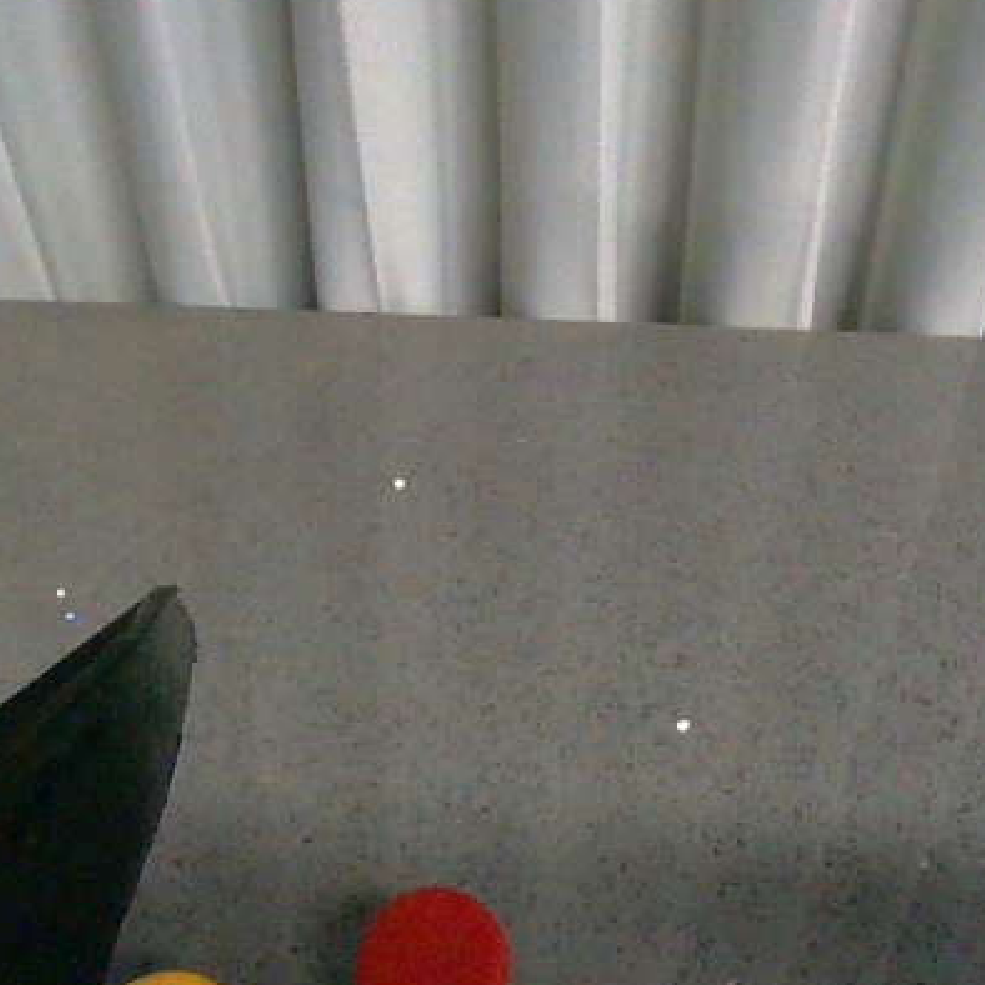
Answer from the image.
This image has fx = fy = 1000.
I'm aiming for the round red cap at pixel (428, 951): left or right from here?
With the gripper as reference, the round red cap at pixel (428, 951) sits to the left.

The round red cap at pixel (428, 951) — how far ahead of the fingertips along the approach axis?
Ignoring sideways offset, the round red cap at pixel (428, 951) is ahead of the fingertips along the gripper's axis by 2.6 in.

